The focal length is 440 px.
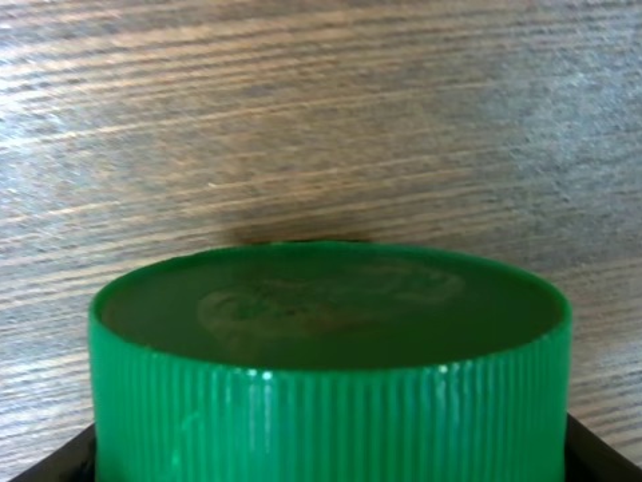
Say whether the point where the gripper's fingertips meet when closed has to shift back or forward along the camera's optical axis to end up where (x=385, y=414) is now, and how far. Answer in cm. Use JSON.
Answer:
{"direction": "back", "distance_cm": 4.8}

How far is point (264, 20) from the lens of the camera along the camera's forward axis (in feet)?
0.280

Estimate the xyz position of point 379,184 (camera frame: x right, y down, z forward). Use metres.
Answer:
(0.013, -0.013, 0.098)

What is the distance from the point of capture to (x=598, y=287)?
0.113 meters

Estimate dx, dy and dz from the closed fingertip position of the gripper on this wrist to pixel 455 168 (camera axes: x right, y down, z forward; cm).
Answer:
(2.8, -5.1, 0.4)

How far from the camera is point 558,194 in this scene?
104 mm

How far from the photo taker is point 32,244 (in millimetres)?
93

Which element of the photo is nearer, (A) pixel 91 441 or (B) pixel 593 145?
(A) pixel 91 441

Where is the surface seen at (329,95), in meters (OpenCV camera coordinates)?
(0.002, -0.030, 0.091)

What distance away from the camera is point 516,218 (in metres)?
0.104

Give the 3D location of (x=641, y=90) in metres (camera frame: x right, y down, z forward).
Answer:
(0.075, -0.035, 0.098)

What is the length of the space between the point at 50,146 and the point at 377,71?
6.8 centimetres

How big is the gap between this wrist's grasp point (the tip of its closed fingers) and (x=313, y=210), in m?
0.041

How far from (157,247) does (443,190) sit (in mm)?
66

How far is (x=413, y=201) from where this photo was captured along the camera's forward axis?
10.0 centimetres

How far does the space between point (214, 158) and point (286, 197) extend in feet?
0.057

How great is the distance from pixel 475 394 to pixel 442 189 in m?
0.061

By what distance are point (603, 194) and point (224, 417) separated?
104 millimetres

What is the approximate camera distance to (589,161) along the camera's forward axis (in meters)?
0.102

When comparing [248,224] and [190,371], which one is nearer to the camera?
[190,371]

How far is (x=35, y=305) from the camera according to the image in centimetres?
9.7

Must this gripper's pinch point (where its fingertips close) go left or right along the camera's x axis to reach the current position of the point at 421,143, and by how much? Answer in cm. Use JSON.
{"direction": "right", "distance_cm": 2.0}

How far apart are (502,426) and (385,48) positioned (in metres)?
0.074

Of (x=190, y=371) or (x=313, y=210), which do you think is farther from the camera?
(x=313, y=210)

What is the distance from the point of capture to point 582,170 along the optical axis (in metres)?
0.102
